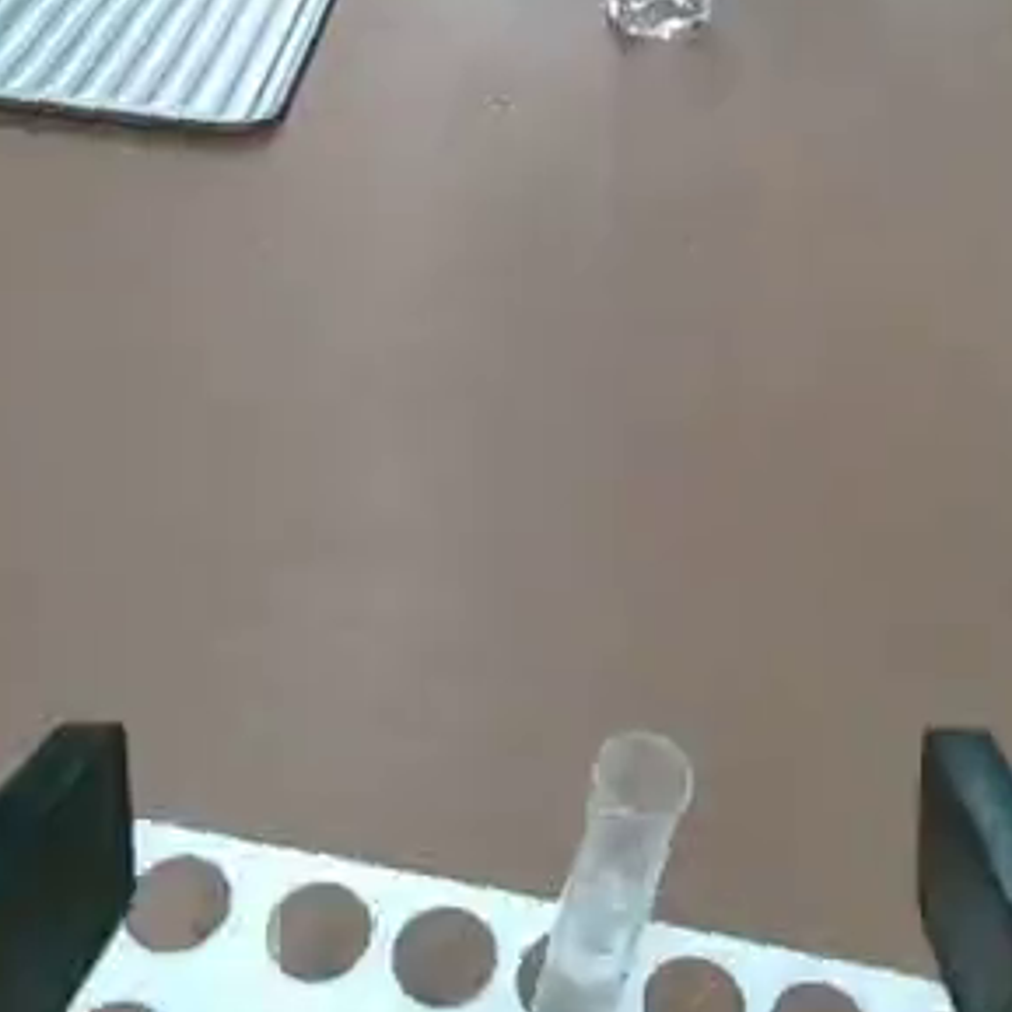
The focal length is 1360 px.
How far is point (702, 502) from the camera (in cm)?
55.4
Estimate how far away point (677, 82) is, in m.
0.834
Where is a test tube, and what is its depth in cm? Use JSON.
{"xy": [642, 775], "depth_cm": 25.4}
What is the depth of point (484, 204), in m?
0.702
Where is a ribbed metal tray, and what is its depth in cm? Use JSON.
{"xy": [152, 15], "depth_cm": 80.7}
